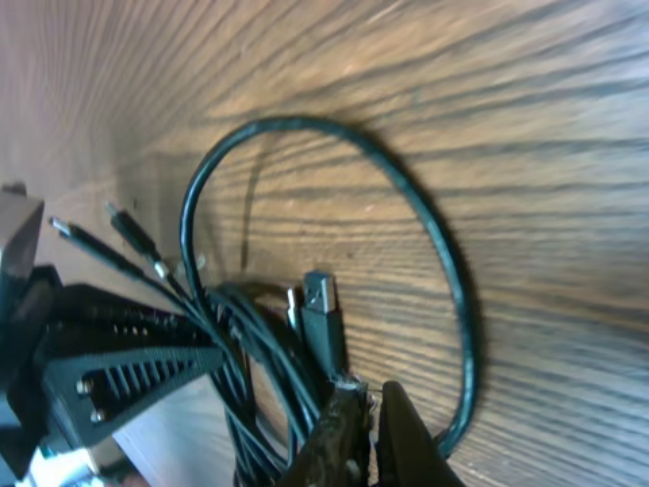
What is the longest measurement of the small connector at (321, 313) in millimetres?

40 mm.

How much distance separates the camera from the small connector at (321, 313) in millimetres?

156 mm.

